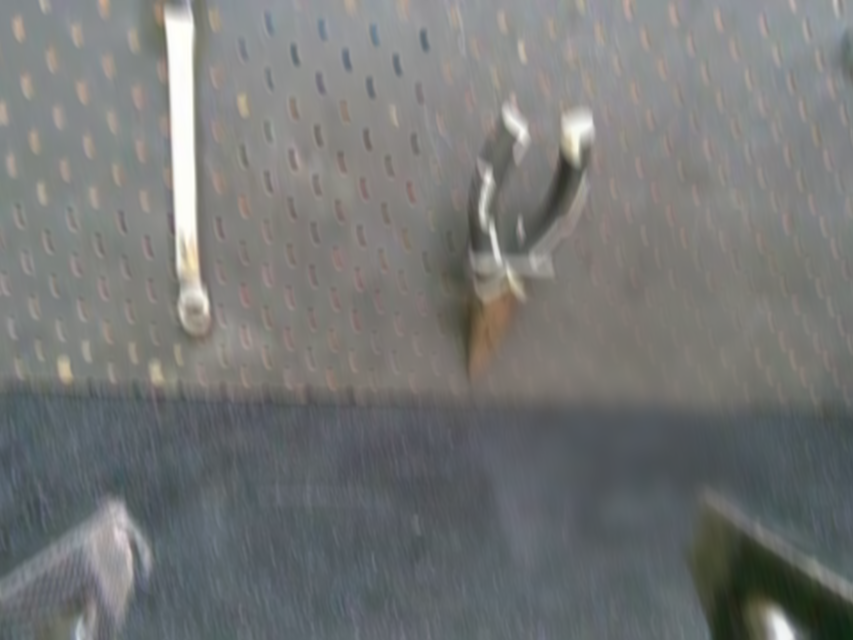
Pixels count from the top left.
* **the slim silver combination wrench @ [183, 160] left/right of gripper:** left
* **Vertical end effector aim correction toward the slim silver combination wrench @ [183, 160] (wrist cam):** up
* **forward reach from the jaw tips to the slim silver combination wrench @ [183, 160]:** 23.6 cm
